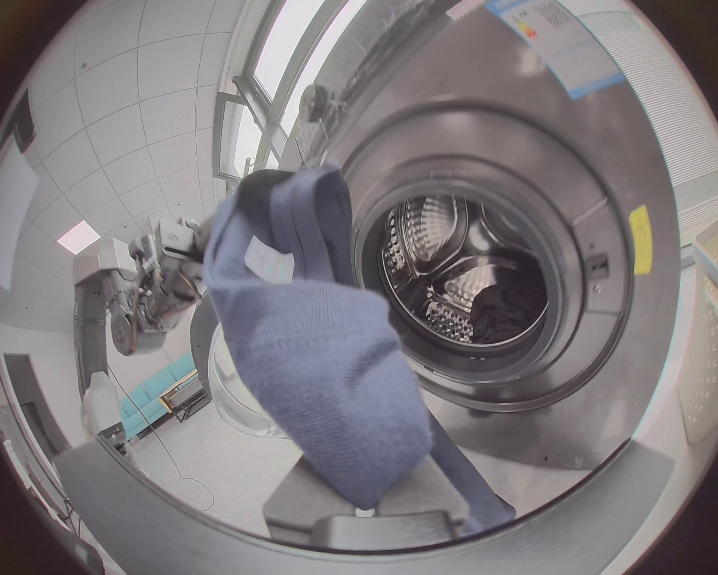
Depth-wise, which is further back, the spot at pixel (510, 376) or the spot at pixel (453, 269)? The spot at pixel (453, 269).
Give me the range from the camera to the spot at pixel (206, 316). Approx. 0.369 meters.
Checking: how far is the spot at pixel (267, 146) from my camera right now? Approx. 1.543 meters.
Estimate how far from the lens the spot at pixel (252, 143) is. Approx. 1.677 meters.
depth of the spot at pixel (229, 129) Approx. 1.645 meters.
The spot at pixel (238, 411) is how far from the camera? Approx. 0.379 meters.
